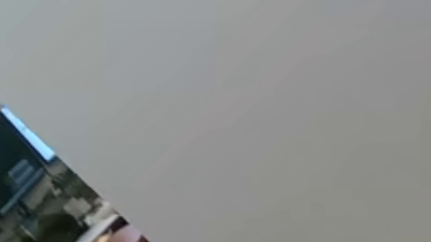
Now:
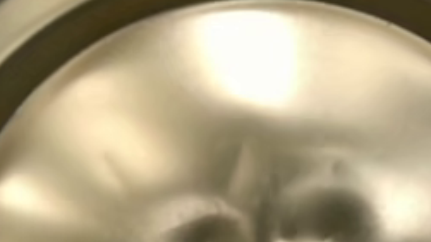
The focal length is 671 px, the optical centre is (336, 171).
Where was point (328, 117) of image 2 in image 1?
out of view
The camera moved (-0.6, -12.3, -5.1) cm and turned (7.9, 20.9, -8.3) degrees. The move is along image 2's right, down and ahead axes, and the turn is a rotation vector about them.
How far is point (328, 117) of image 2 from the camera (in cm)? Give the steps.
Match in image 1: out of view, so can't triangulate
Depth by eye ≈ 16.1 cm
